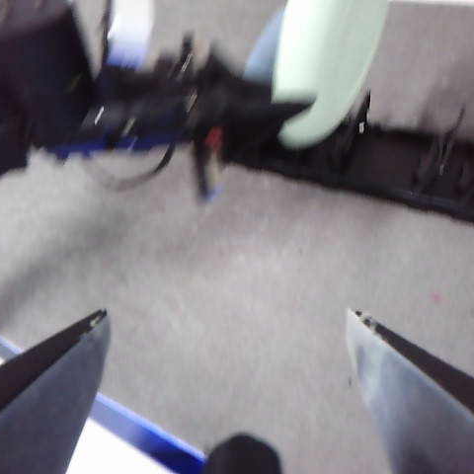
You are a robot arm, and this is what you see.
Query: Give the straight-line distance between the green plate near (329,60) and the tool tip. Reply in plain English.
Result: Straight-line range from the fingertips to the green plate near (329,60): 30.1 centimetres.
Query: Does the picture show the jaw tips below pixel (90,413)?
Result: No.
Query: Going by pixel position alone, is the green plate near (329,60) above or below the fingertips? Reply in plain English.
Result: In the shot, the green plate near (329,60) is above the fingertips.
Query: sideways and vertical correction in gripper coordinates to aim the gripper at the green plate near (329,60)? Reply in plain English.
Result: To center the green plate near (329,60) on the tool axis, the gripper moves 7.7 centimetres to the right and 7.4 centimetres up.
